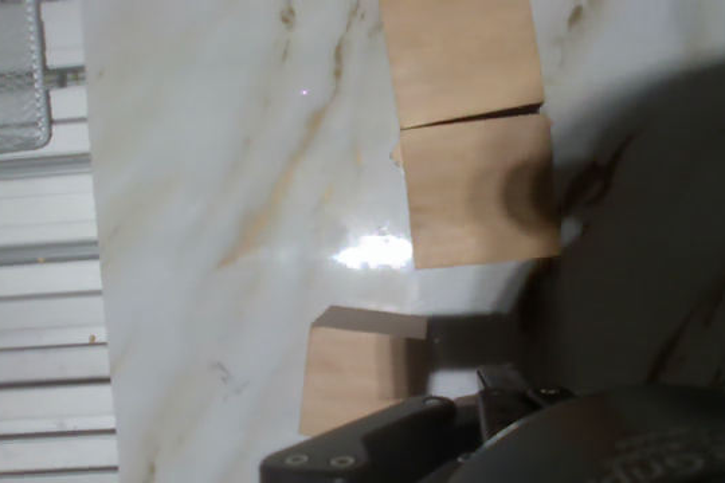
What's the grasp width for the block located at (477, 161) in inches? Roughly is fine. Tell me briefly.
Close to 2 in.

